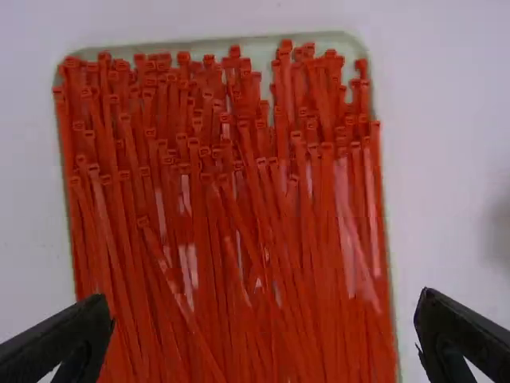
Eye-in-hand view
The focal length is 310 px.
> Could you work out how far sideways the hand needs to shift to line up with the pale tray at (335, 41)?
right by 62 millimetres
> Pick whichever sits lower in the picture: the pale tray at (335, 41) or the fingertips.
the fingertips
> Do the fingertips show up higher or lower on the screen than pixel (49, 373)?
higher
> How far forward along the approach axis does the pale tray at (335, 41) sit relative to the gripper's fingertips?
227 millimetres
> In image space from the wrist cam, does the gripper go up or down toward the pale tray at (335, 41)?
up
